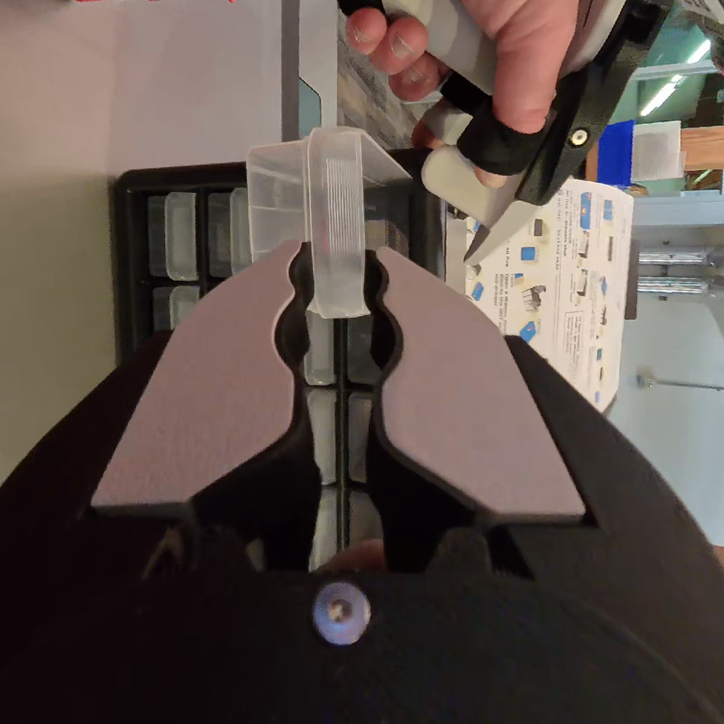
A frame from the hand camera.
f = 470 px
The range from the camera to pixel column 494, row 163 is 19.9 centimetres.
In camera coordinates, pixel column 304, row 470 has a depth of 7.9 centimetres.
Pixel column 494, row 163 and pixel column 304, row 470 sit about 17.2 centimetres from each other.
